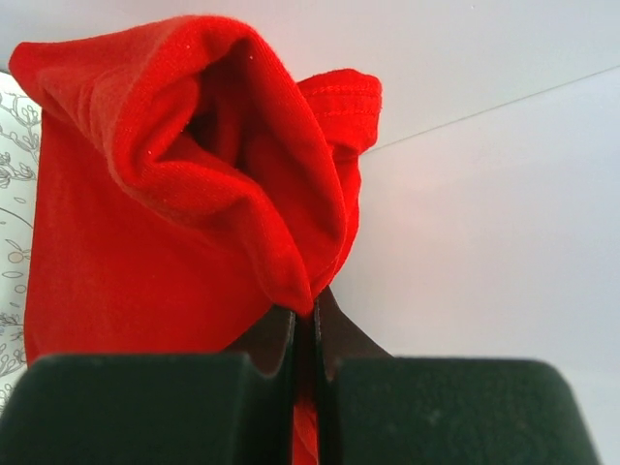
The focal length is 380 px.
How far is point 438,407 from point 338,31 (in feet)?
0.910

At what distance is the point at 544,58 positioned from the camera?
29.4 cm

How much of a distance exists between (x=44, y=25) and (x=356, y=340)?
29.3 centimetres

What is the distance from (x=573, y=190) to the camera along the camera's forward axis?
319mm

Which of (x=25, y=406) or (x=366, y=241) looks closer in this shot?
(x=25, y=406)

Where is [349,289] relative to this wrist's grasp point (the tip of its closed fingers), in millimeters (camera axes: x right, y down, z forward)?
(50, 46, 328)

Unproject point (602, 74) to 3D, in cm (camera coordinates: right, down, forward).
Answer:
(24.2, -13.5, 31.2)

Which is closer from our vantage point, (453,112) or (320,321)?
(320,321)

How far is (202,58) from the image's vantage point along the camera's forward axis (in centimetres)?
9.4

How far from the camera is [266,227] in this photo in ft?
0.350

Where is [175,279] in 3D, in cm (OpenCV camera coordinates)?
(-5.3, 1.7, 15.1)

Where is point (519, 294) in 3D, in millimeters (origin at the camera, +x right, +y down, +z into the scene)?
(189, 52, 341)

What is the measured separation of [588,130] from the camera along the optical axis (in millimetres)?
315

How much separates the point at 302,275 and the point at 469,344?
31.7cm

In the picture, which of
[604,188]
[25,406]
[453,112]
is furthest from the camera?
[453,112]

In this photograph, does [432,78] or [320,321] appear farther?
[432,78]

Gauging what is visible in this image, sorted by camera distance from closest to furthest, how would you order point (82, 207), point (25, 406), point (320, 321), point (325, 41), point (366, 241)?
point (25, 406), point (320, 321), point (82, 207), point (325, 41), point (366, 241)

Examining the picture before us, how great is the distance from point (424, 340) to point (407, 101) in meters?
0.243

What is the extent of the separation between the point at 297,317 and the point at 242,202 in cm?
3.5

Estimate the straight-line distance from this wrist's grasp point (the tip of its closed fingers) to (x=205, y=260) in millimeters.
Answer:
40

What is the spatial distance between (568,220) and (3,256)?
43.9cm

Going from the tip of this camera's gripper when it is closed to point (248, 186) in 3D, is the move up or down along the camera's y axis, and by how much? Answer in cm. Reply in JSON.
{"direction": "up", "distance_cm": 3.3}

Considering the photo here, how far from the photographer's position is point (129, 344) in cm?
15.6

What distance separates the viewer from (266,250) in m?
0.107

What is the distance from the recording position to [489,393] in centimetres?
3.1

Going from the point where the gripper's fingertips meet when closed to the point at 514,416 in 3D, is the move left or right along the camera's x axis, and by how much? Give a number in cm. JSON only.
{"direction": "right", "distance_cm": 1.8}

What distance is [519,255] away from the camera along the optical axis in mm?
344
